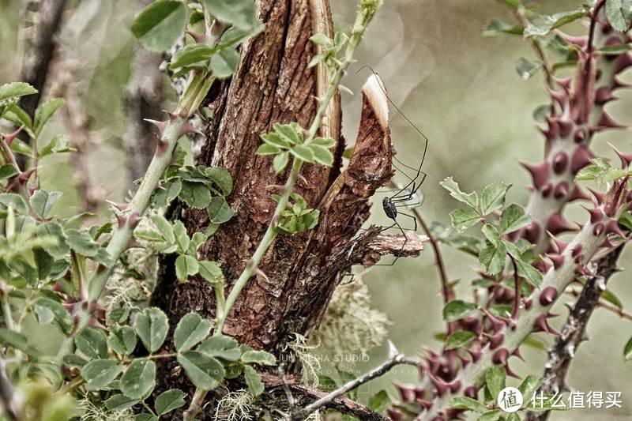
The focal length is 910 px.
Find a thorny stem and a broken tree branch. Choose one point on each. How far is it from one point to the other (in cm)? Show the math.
Thorny stem: pixel (136, 208), depth ≈ 27.5 cm
Broken tree branch: pixel (351, 386), depth ≈ 27.7 cm
Offset in the image plane ≈ 8.4 cm
Depth offset = 27.7 - 27.5 = 0.2 cm
Distance = sqrt(offset in the image plane^2 + depth offset^2) = sqrt(8.4^2 + 0.2^2) = 8.4 cm
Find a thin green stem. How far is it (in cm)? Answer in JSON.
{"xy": [291, 176], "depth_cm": 27.3}
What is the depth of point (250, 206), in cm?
28.8
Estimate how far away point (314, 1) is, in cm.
27.6
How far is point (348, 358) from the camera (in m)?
0.360
